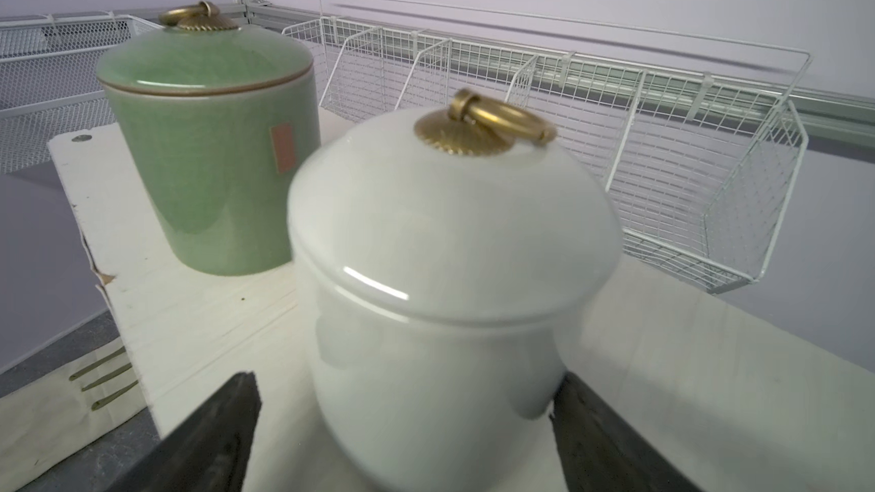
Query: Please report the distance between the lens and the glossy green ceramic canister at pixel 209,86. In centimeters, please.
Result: 11.4 centimeters.
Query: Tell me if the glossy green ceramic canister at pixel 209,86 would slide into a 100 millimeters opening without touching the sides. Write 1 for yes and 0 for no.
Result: 1
